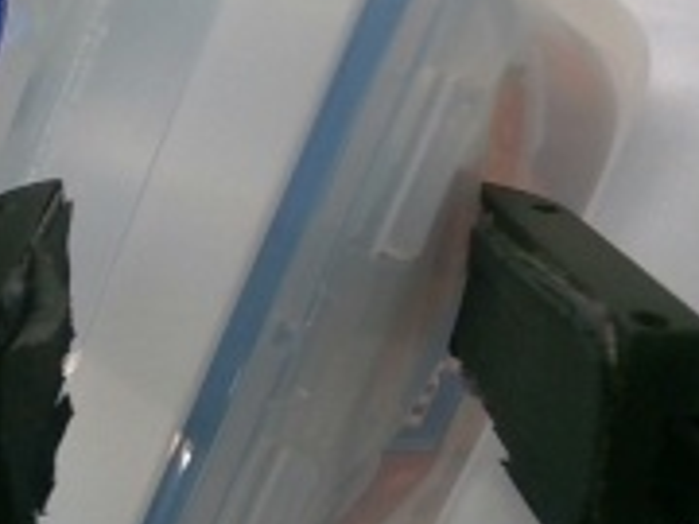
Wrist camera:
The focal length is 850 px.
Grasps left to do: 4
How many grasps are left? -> There are 4 grasps left to do.
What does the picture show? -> It shows a blurry close-up of a see-through plastic container with a blue strip, with dark gripper fingers on either side.
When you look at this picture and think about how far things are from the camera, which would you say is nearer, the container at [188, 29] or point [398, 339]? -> Point [398, 339].
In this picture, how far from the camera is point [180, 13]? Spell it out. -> Twelve centimetres.
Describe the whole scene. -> A translucent plastic container with a blue strip lies at a slant across a pale surface. Something orange-red shows through its side. Dark, rough-edged gripper fingers come in from the left and right.
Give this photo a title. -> Clear plastic container with a blue seal between dark gripper fingers.
